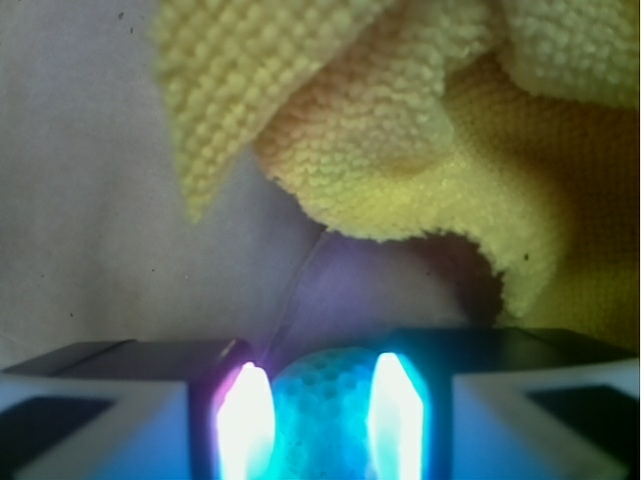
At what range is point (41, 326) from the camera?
0.073 m

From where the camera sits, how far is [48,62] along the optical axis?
0.063 metres

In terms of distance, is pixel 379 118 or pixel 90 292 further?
pixel 90 292

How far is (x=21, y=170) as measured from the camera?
0.067m

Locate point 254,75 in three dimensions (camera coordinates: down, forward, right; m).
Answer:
(-0.016, 0.031, -0.005)

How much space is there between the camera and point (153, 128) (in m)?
0.067

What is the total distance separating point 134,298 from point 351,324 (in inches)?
1.93

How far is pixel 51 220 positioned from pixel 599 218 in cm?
11.2

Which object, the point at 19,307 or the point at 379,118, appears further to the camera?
the point at 19,307

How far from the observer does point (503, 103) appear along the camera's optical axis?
0.054 metres

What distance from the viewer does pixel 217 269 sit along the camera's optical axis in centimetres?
7.2

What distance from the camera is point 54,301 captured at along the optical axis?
72 mm

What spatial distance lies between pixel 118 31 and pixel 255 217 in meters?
0.047

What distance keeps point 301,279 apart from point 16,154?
68 mm

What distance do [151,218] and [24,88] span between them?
3.9 cm

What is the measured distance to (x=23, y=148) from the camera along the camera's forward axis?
66mm

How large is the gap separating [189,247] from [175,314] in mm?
16

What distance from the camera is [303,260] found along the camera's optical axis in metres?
0.073

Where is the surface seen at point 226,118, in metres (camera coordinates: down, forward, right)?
(-0.013, 0.033, -0.008)

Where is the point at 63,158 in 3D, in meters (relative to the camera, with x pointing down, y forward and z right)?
(-0.018, 0.067, -0.051)
